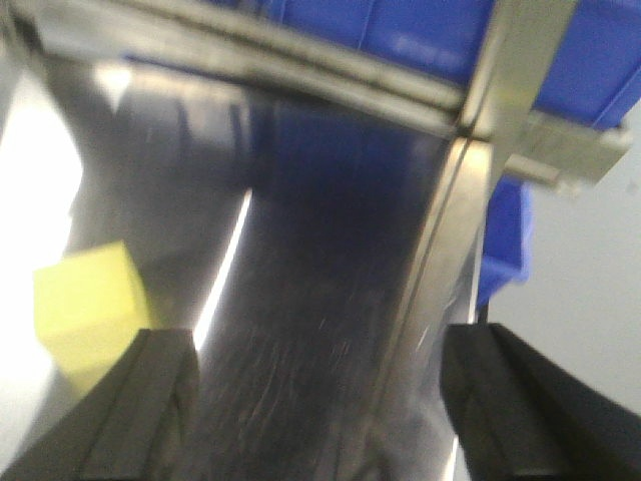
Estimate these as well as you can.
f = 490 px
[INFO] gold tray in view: 0
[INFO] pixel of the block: (x=85, y=302)
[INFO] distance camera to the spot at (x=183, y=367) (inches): 3.7
